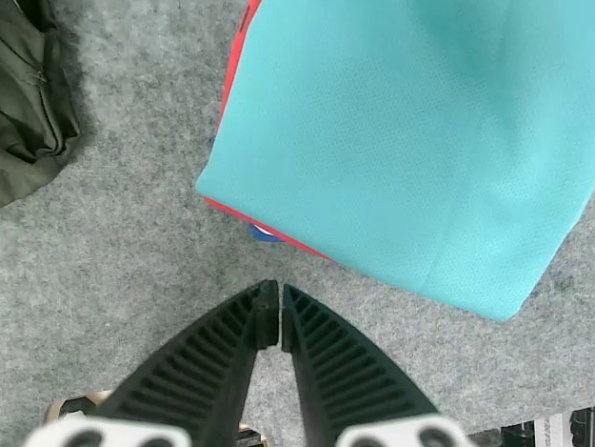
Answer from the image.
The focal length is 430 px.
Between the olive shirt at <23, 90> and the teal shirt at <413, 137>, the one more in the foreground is the teal shirt.
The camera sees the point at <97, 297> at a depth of 25 cm.
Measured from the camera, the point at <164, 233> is 25 cm away.
